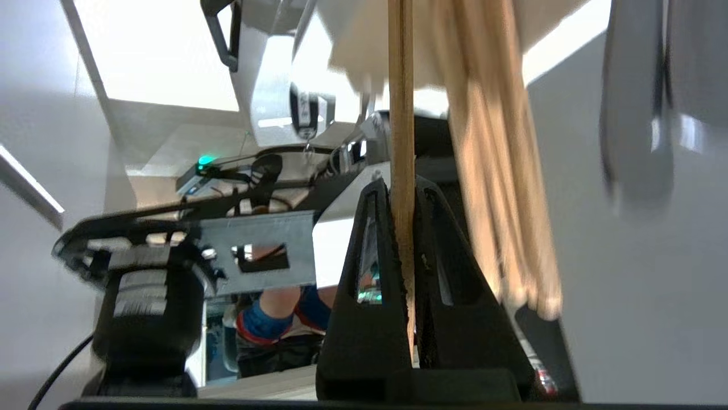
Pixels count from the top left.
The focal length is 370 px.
Pixel (94, 201) vs pixel (240, 317): is the first one nearer the camera? True or false? Answer: true
Pixel (199, 262) vs pixel (141, 336): is the first one nearer the camera? True or false? Answer: false
How far is pixel (199, 262) away from pixel (148, 262), in m? Answer: 0.042
Give me the range from the camera to pixel (148, 262). In m, please. Answer: 0.327
Depth estimate for pixel (173, 276), please. In m, please. Answer: 0.332
Please tell me the depth of pixel (139, 283) as seen from the camera. In m, please. Answer: 0.319
